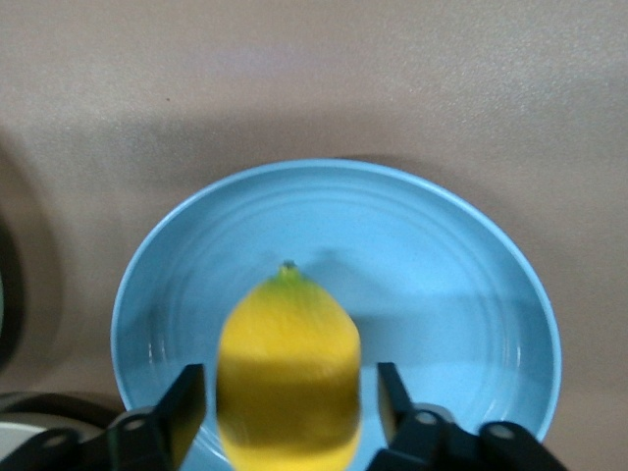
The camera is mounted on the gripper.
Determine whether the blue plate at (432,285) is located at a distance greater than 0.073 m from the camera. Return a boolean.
true
